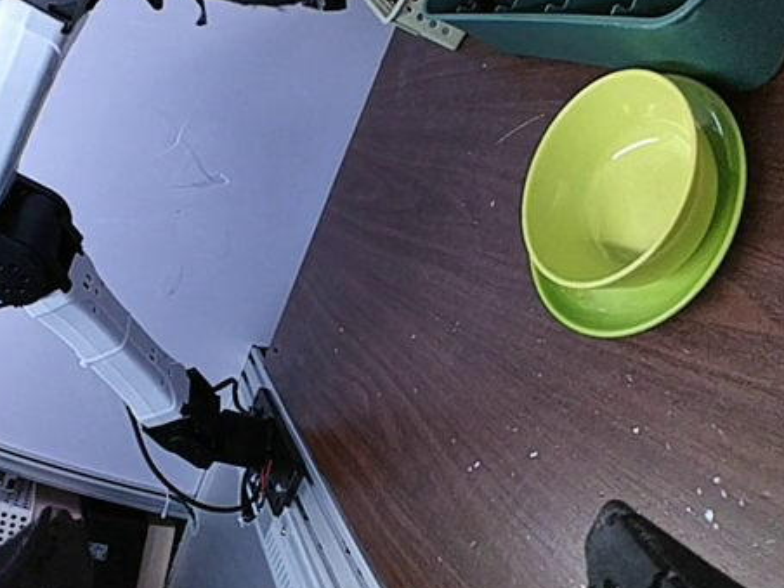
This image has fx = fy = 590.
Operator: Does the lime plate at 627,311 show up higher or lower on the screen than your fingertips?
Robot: higher
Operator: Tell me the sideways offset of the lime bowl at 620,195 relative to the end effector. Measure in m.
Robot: right by 0.158 m
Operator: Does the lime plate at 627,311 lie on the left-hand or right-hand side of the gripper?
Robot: right
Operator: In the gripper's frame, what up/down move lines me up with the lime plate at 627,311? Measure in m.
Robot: down by 0.053 m
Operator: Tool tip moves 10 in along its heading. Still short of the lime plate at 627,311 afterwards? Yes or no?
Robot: no
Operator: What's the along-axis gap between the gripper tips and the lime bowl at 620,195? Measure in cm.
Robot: roughly 21.5 cm
